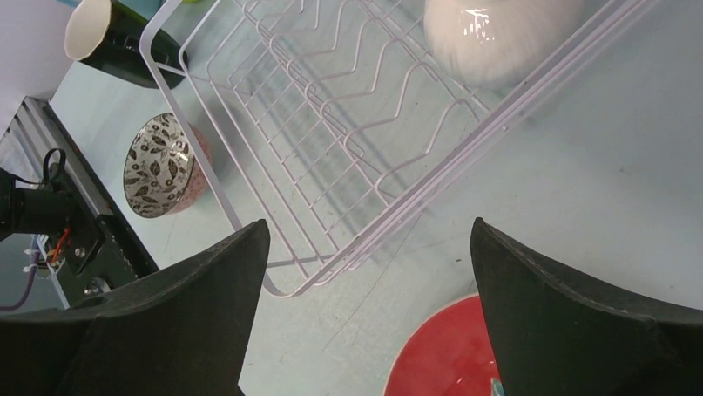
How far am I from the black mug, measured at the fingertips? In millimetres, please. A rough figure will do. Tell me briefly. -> My estimate: 423 mm.
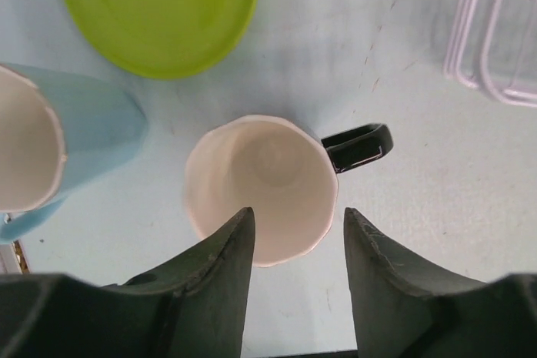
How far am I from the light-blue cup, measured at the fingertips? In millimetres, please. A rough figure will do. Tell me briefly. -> My estimate: 136 mm.
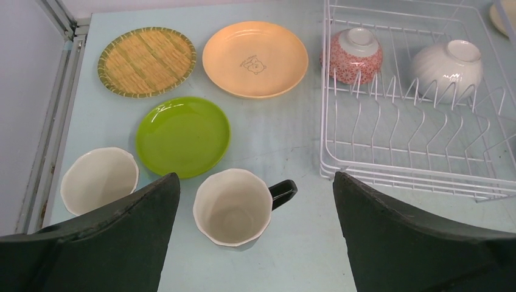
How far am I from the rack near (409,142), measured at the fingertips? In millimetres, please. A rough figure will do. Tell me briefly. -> My estimate: 394 mm.
